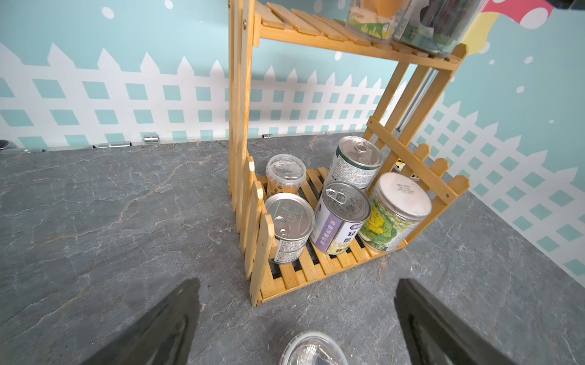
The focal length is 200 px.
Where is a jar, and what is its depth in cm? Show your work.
Location: (399, 199)
Edge pixels: (372, 248), (413, 181)
Apparent span = √((413 - 372)² + (248 - 181)²) = 79 px
Physical span ≈ 12.4 cm
Distance from the camera = focal length · physical span / apparent span = 200 · 12.4 / 79 = 31.4 cm
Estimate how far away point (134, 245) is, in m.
0.288
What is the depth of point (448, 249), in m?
0.416
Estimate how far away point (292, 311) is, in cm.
27.5
